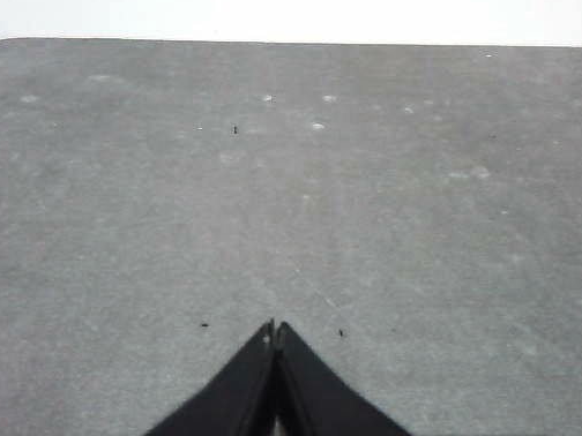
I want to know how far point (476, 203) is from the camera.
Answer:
Approx. 0.387 meters
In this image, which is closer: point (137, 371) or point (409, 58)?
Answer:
Point (137, 371)
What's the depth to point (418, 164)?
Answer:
Approx. 0.435 meters
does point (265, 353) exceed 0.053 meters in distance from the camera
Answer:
Yes
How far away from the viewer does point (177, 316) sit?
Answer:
Approx. 0.281 meters
